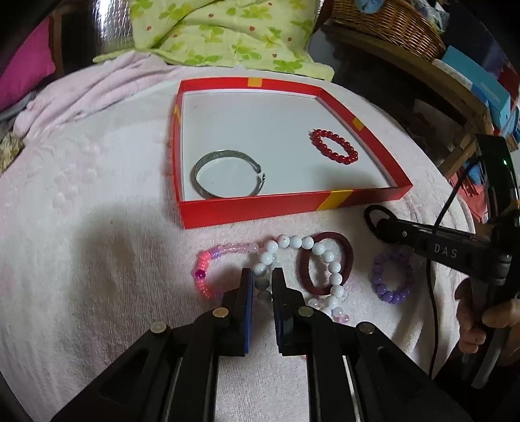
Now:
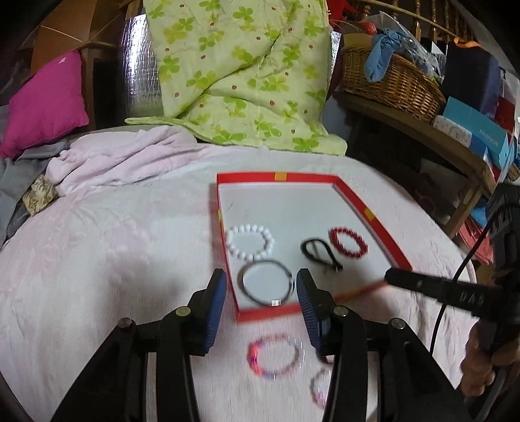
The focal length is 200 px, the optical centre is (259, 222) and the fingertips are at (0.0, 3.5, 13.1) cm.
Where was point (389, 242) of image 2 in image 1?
[382, 155]
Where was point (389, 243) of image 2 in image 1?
[382, 156]
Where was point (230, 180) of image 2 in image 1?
[196, 87]
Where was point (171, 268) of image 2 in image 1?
[119, 174]
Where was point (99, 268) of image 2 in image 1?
[47, 192]
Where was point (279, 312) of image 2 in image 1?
[239, 208]
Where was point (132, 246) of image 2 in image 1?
[82, 161]
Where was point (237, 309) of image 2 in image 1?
[178, 201]
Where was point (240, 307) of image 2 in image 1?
[185, 199]
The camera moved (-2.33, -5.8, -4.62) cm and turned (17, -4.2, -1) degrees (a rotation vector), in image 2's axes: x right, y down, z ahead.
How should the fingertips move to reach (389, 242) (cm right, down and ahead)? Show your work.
In image 1: (382, 155)
Lens distortion: too large to triangulate
Estimated depth: about 28.5 cm
Right of the camera: about 21.8 cm
Down from the camera: about 3.4 cm
Offset = (right, down, depth) - fingertips = (21.8, 3.4, 28.5) - (0.0, 3.5, 13.1) = (21.8, -0.1, 15.4) cm
Between the fingers? no
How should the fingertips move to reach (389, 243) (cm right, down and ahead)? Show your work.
In image 1: (382, 156)
Lens distortion: too large to triangulate
Estimated depth: about 28.5 cm
Right of the camera: about 21.8 cm
Down from the camera: about 3.6 cm
Offset = (right, down, depth) - fingertips = (21.8, 3.6, 28.5) - (0.0, 3.5, 13.1) = (21.8, 0.1, 15.4) cm
Between the fingers? no
